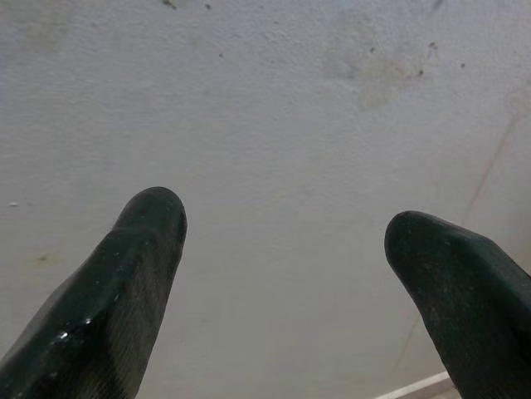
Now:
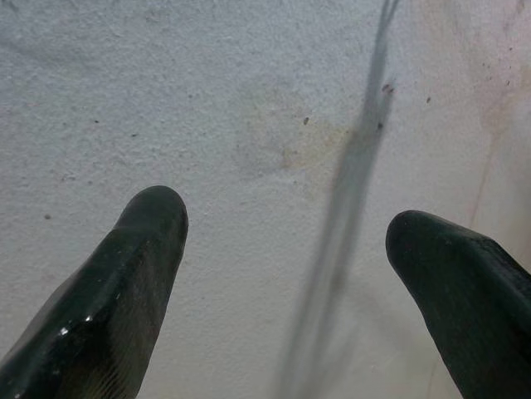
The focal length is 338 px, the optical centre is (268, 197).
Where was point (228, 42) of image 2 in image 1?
out of view
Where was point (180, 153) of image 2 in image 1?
[295, 43]
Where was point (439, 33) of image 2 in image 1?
[482, 16]
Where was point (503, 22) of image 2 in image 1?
out of view
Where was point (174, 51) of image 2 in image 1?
out of view
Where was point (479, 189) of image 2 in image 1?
[491, 160]
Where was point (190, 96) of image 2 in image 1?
[312, 8]
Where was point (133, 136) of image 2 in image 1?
[275, 23]
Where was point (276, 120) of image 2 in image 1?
[354, 43]
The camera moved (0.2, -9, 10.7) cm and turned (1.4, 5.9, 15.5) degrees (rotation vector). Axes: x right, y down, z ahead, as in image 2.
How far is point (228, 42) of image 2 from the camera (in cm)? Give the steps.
Same point in image 1: out of view, so can't triangulate
Depth ≈ 14.5 cm
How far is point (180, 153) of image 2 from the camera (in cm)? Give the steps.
Same point in image 1: (295, 43)
Lens distortion: small
With the camera's turn undone = (295, 43) rotated by (-1.4, -5.9, -15.5) degrees = (220, 55)
Disparity in y = 55 - 153 = -98 px
Pixels from centre = 55 - 197 = -142 px
Depth = (focal length × move down - pixels from centre × move ahead) / disparity = (338 × (-9) - (-142) × 10.7) / (-98) = (-3042 - (-1519.4)) / (-98) = -1522.6 / (-98) = 15.5 cm
